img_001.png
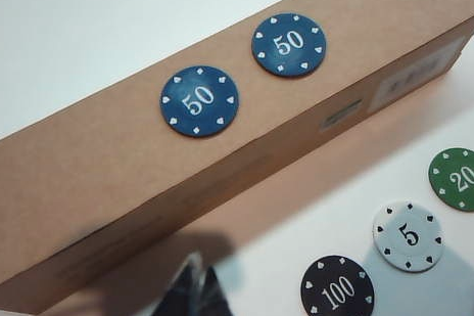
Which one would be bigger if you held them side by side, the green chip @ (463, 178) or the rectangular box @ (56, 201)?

the rectangular box

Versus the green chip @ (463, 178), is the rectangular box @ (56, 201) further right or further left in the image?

left

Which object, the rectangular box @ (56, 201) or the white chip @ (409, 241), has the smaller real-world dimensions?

the white chip

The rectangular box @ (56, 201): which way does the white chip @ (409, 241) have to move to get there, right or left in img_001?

left

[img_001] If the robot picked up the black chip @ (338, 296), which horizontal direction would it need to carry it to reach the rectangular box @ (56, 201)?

left

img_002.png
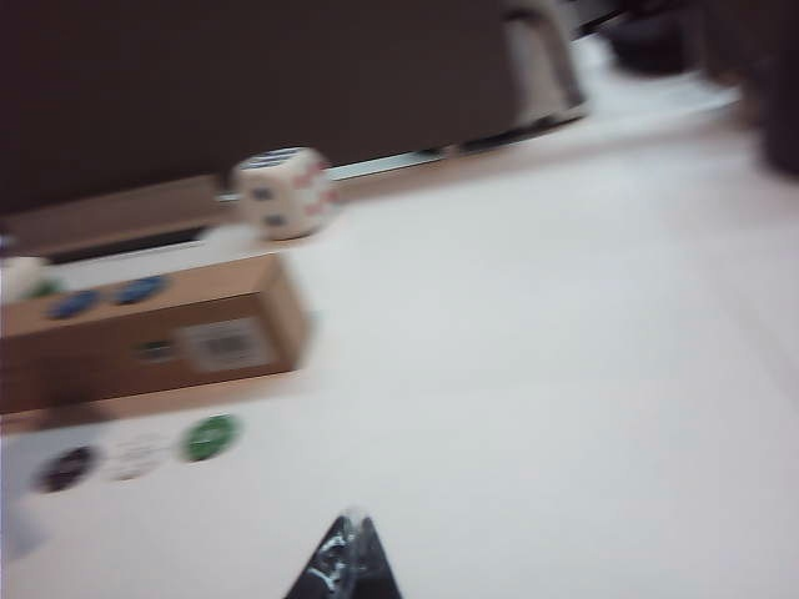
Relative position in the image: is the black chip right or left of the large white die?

left

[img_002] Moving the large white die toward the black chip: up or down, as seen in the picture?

down

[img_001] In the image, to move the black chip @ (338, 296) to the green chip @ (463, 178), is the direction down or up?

up

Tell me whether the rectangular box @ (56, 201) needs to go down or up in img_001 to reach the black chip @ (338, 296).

down

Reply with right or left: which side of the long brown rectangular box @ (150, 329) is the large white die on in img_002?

right

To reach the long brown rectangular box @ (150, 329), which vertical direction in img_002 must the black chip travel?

up

